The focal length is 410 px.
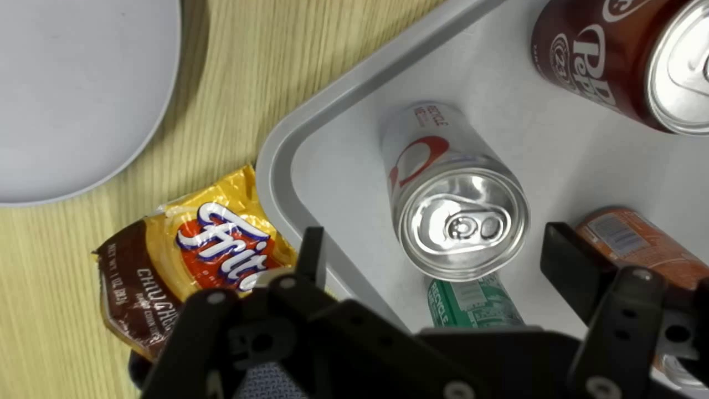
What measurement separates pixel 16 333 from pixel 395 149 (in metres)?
0.356

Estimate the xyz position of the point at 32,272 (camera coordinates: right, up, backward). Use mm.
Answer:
(-248, -56, -311)

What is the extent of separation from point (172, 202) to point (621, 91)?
0.254 meters

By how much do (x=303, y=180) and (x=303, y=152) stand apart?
0.020 m

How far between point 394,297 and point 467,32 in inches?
7.75

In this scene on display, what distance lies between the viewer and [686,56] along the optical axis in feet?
0.463

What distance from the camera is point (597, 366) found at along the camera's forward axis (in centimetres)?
7.6

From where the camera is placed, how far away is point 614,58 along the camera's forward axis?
16.0 centimetres

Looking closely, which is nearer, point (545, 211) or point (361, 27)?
point (361, 27)

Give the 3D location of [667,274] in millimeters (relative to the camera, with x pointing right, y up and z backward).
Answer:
(173, -42, -226)

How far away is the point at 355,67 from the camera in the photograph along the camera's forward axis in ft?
0.769

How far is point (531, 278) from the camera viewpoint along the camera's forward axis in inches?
12.24

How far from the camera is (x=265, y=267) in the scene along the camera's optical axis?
28.0 cm

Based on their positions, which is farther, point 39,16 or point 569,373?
point 39,16

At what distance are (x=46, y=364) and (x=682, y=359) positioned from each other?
44.4cm

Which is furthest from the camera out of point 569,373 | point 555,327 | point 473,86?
point 555,327

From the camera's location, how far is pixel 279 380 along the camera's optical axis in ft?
0.997

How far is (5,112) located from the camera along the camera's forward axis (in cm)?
25.3

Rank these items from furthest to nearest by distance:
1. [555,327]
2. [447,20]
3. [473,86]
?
[555,327] → [473,86] → [447,20]

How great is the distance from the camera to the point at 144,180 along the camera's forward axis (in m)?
0.278

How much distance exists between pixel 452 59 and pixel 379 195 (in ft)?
0.324

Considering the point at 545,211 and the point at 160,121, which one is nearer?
the point at 160,121

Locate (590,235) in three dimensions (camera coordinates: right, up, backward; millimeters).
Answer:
(159, -24, -277)
